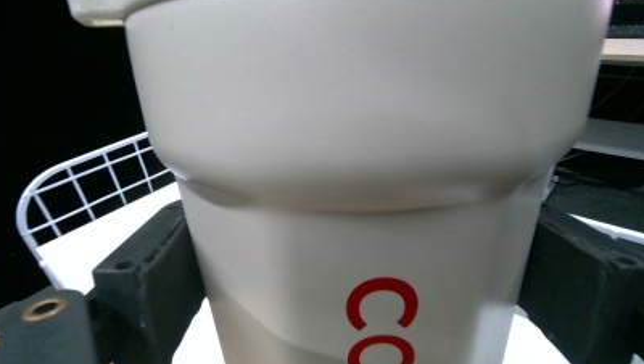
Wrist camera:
Between pixel (598,261) and pixel (45,258), the object deeper in the scene is pixel (45,258).
The distance from the camera to pixel (577,256) is 0.07 m.
The Euclidean distance from pixel (598,261) to pixel (152,202) measures 0.31 m.
